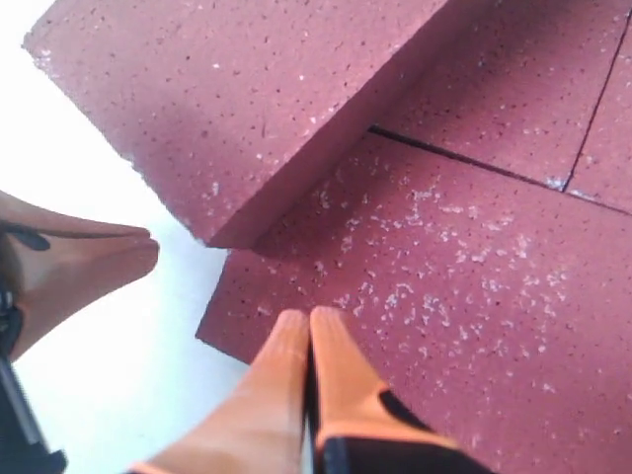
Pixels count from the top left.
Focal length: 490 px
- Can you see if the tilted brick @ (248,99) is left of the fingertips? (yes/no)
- Yes
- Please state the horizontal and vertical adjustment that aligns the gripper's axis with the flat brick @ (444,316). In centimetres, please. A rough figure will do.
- It's 6 centimetres right and 4 centimetres down in the gripper's frame.
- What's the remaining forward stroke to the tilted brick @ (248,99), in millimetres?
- 80 millimetres.
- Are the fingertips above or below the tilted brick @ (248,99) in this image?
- The fingertips appear below the tilted brick @ (248,99) in the image.
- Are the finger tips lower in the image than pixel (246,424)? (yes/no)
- No.
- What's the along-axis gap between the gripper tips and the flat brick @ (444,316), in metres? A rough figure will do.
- I'd say 0.07 metres.
